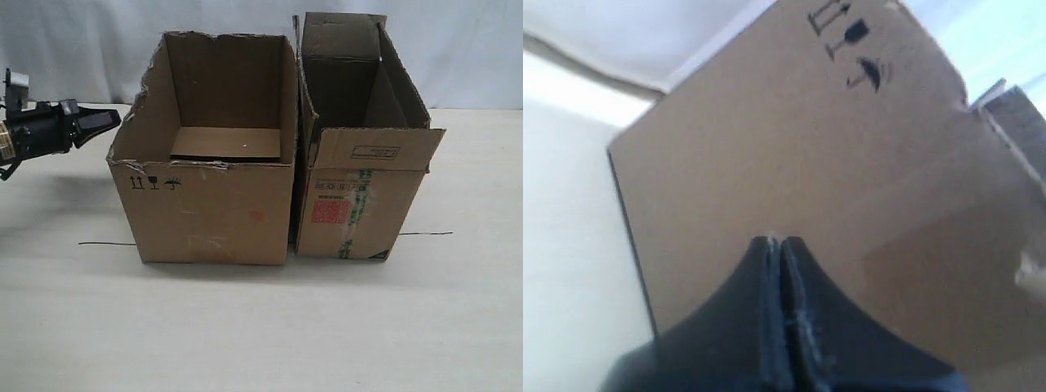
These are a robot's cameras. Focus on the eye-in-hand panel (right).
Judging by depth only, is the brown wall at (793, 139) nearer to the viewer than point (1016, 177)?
no
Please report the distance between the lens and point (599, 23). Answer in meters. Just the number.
0.279
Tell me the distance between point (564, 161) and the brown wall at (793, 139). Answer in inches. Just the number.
5.6
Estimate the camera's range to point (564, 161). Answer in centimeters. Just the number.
23.6
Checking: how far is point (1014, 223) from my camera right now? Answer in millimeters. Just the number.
144
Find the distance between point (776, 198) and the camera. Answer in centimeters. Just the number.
18.8
